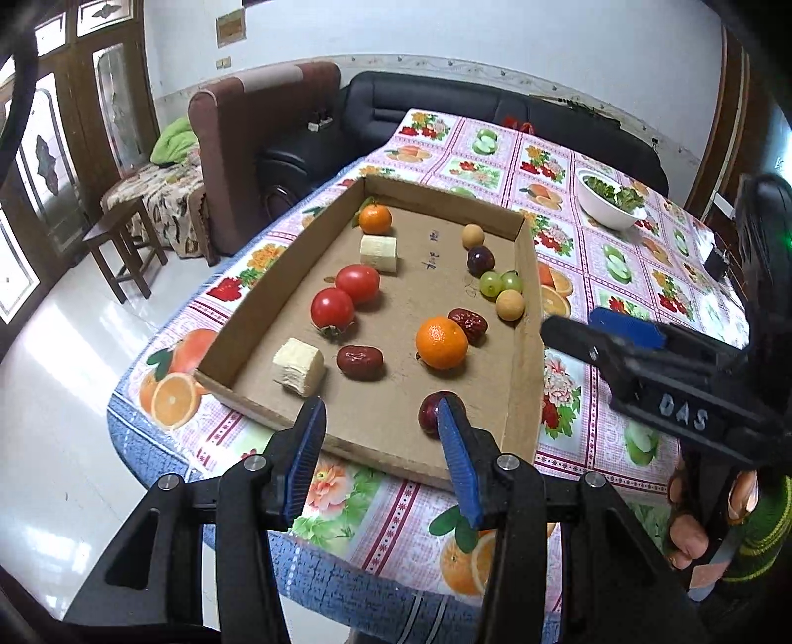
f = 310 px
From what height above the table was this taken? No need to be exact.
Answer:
18 centimeters
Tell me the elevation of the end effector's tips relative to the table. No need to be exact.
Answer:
6 centimeters
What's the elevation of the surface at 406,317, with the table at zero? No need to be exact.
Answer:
0 centimeters
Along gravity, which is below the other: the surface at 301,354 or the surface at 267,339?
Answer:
the surface at 267,339
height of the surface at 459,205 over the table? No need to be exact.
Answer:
2 centimeters
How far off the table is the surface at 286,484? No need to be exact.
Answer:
10 centimeters
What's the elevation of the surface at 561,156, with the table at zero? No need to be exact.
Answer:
5 centimeters
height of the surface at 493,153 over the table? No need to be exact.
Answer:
2 centimeters
